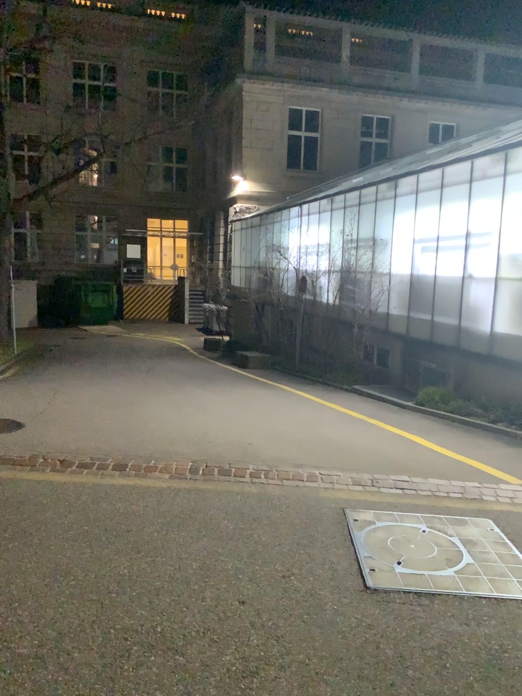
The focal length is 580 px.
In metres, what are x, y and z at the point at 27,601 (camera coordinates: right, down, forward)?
(-1.16, 1.30, 2.89)

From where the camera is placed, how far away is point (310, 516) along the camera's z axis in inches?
162

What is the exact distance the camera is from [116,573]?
3.20 metres

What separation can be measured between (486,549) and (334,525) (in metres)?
0.99

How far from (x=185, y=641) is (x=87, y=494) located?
1853mm

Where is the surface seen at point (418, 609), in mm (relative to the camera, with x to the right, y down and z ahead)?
(830, 1404, 3016)

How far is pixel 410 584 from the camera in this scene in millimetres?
3244

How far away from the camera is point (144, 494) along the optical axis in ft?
14.2

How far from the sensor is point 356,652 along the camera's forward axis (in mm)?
2646

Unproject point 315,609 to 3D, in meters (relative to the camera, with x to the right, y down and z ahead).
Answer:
(0.29, 1.38, 2.97)

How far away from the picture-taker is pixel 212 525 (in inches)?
154

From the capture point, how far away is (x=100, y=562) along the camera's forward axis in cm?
330

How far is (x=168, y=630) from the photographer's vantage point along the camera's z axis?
2723 millimetres

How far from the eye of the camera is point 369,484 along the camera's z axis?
4.77 m
